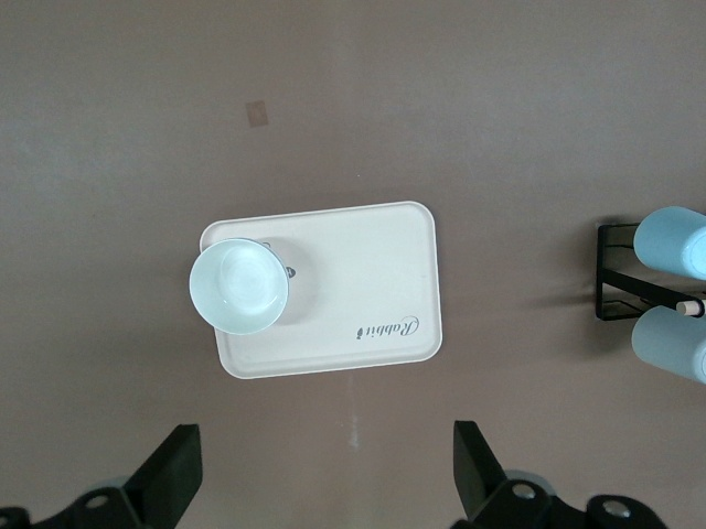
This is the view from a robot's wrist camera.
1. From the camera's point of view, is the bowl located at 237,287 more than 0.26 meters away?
yes
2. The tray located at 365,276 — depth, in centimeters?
Its depth is about 57 centimeters.
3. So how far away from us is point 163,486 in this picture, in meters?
The camera is 0.12 meters from point 163,486.
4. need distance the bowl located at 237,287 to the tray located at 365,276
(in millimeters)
approx 168 millimeters
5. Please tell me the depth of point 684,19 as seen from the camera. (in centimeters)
Its depth is about 52 centimeters.
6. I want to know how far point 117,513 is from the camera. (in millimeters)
Depth: 98 millimeters.
